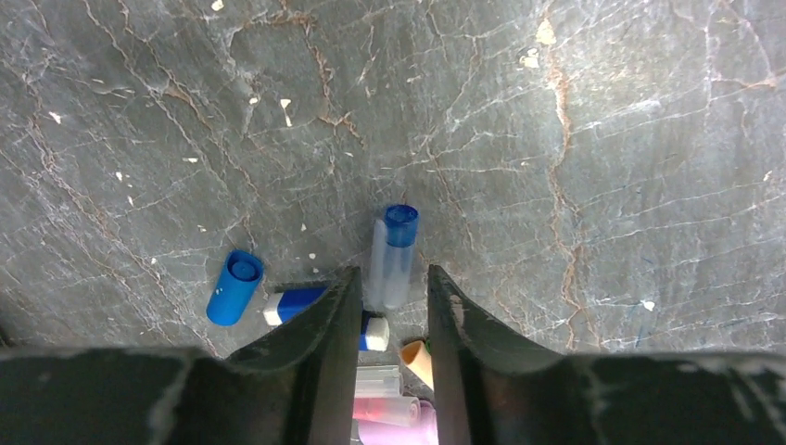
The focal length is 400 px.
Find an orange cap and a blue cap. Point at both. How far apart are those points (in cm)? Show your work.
Orange cap: pixel (417, 357), depth ≈ 17.2 cm
Blue cap: pixel (234, 287), depth ≈ 15.5 cm
Difference in the image plane ≈ 7.9 cm
Depth difference = 17.2 - 15.5 = 1.7 cm
Total distance = √(difference in the image plane² + depth difference²) = √(7.9² + 1.7²) = 8.1 cm
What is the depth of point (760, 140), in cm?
11.6
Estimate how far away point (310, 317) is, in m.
0.095
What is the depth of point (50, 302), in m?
0.196
